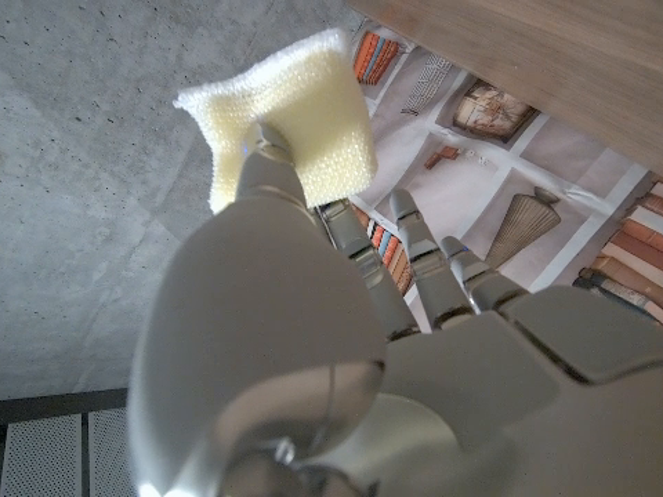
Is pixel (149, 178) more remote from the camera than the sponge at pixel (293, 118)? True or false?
true

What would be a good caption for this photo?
A metallic robot hand holds up a pale yellow sponge-like square near a backdrop printed with shelves.

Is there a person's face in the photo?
No, there is no face to be seen in the photo.

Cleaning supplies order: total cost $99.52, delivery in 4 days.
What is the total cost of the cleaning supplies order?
$99.52

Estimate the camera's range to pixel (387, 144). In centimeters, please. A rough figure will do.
~68 centimeters

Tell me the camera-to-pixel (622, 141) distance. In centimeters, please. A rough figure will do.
~36 centimeters

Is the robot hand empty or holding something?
The hand is holding something, gripped between its thumb and a finger.

